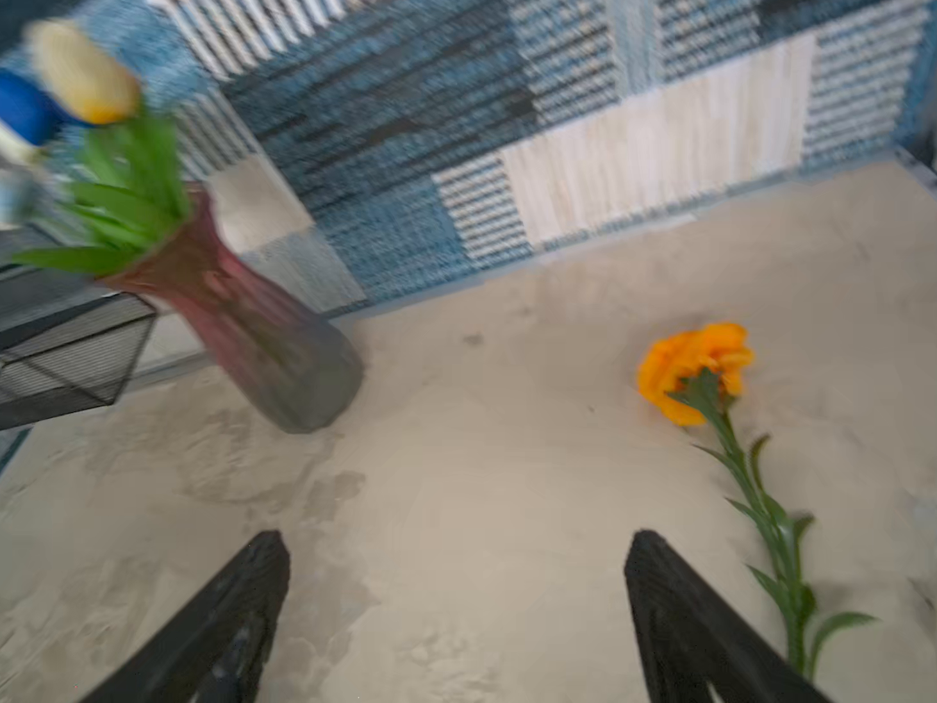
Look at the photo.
**Question:** up/down in my cam frame to face the long leaf at column 845, row 618
**Answer:** down

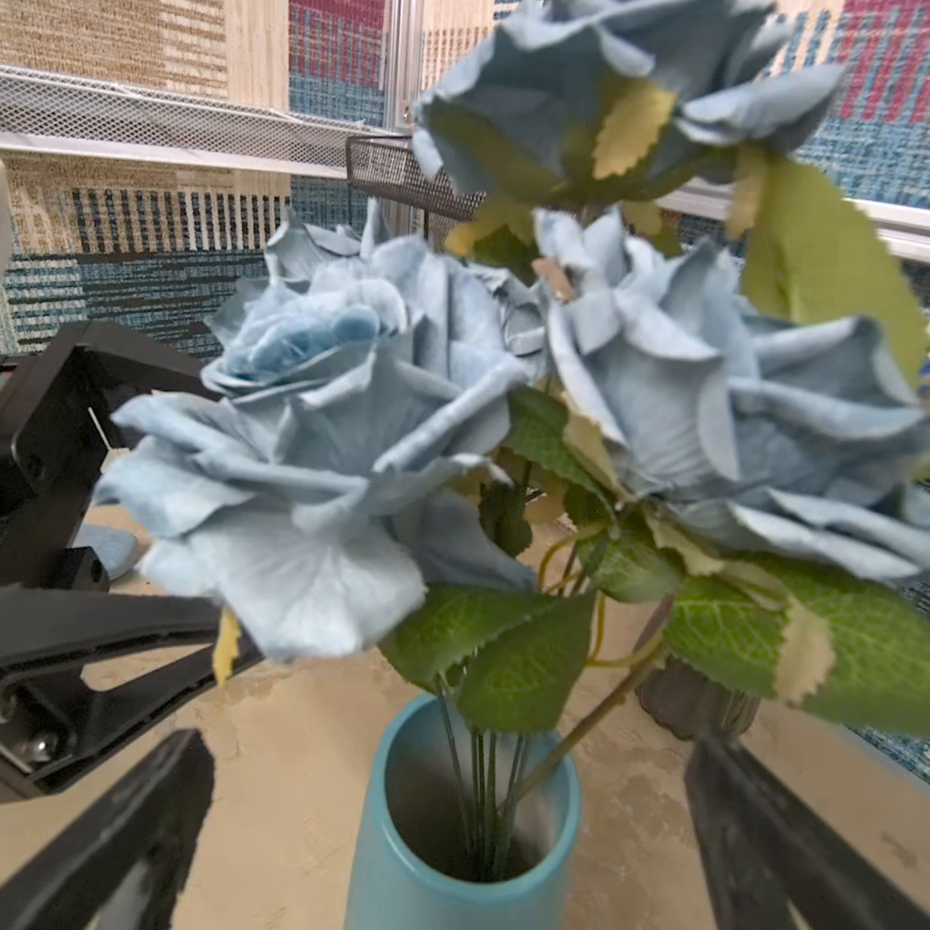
**Question:** up/down in my cam frame to face the blue vase
**Answer:** down

